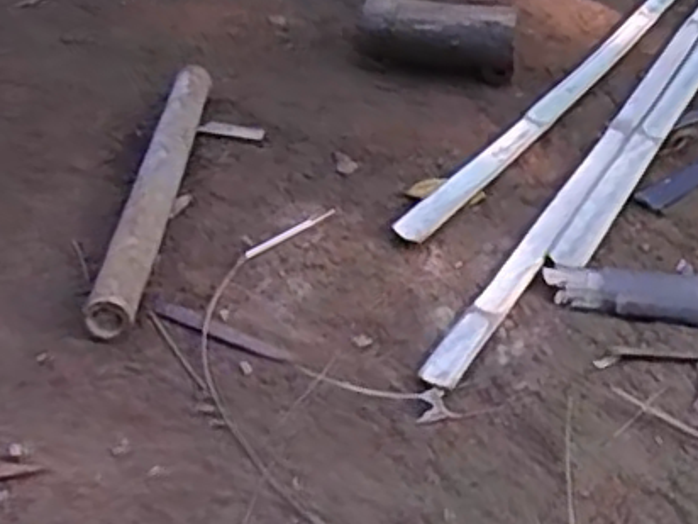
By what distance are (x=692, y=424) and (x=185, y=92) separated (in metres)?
0.908

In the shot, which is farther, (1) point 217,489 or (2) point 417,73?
(2) point 417,73

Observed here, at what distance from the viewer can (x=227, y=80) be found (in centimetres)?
170.0

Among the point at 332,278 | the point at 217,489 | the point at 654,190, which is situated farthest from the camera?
the point at 654,190

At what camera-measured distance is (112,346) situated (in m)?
1.189

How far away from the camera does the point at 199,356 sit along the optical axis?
1177 mm

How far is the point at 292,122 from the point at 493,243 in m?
0.441

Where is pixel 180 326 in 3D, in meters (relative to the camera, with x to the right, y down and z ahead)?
(-0.198, 0.073, 1.222)

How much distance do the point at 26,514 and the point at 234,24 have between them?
1.106m

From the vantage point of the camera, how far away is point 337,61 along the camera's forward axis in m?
1.747

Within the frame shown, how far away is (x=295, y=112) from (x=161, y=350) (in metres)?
0.572

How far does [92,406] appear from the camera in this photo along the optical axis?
111.5 cm

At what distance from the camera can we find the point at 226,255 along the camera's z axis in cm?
130.0

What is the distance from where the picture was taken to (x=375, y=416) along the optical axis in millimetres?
1093

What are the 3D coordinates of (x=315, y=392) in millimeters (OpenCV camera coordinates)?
(-31, 143, 1120)

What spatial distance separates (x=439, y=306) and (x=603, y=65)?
0.747m

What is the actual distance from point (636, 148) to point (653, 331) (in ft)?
1.474

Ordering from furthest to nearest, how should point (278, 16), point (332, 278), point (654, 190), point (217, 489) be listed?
1. point (278, 16)
2. point (654, 190)
3. point (332, 278)
4. point (217, 489)

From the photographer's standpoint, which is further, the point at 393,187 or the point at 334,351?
the point at 393,187

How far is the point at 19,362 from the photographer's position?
1.163 m

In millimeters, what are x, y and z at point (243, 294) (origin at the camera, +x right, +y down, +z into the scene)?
(-127, 36, 1250)

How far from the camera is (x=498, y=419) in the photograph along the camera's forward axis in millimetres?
1098

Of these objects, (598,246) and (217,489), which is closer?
(217,489)
